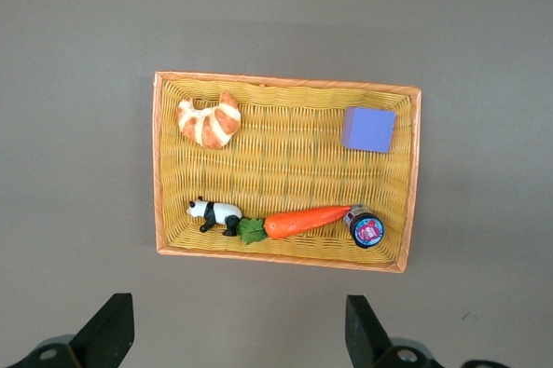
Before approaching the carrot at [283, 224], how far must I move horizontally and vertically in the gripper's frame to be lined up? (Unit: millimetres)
43 millimetres to the right and 48 millimetres down
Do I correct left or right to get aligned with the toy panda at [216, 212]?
left
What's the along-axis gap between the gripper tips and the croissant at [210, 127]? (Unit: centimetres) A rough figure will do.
40 centimetres
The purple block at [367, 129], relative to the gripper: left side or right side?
right
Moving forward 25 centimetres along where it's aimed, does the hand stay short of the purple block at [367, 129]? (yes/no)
yes
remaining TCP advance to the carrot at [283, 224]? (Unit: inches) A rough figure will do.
17 inches
